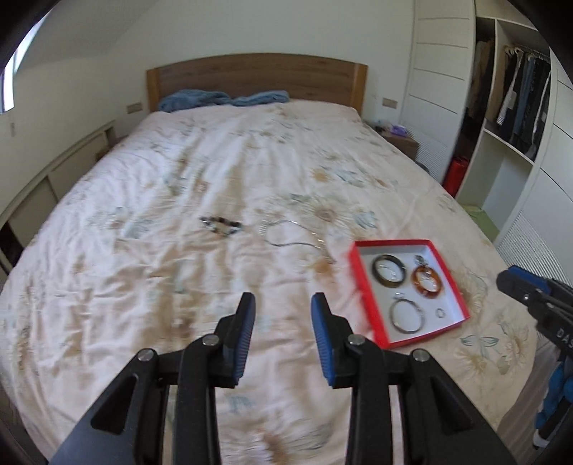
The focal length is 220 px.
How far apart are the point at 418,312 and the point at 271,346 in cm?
26.5

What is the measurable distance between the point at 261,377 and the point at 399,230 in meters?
0.430

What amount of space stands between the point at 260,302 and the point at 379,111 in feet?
6.994

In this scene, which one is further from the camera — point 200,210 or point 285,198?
point 285,198

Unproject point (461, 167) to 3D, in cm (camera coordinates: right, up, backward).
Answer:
(138.4, 57.3, -122.7)

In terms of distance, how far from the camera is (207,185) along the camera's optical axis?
58.5 centimetres

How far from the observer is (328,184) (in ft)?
2.024

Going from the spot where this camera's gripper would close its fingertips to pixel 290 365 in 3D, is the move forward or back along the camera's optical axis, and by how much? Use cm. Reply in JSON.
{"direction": "forward", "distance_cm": 13.3}

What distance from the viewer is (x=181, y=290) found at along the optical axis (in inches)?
13.39

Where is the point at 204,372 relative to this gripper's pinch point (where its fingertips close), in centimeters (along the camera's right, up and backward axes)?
(-2.6, -0.8, 7.2)

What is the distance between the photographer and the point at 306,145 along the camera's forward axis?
86.6cm

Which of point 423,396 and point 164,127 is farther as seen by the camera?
point 164,127

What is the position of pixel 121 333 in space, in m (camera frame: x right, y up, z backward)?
(-0.258, -0.147, -0.256)

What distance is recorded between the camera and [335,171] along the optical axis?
26.92 inches

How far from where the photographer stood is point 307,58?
129.7 centimetres

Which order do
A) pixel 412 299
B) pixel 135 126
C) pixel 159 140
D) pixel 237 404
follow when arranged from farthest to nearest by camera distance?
pixel 135 126 > pixel 159 140 > pixel 412 299 > pixel 237 404

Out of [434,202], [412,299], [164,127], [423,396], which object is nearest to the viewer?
[423,396]

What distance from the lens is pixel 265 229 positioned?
1.538 feet

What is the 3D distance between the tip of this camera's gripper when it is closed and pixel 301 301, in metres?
0.228

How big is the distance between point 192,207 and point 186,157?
0.349 meters

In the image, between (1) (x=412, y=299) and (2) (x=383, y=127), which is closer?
(1) (x=412, y=299)

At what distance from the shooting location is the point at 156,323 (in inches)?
11.06

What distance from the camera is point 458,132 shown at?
108.5 centimetres

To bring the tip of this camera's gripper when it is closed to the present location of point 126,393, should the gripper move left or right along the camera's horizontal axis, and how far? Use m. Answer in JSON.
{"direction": "left", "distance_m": 0.052}

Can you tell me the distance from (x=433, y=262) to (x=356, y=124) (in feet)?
3.864

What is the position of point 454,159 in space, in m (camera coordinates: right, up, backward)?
(1.359, 0.648, -1.271)

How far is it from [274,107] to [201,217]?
1100mm
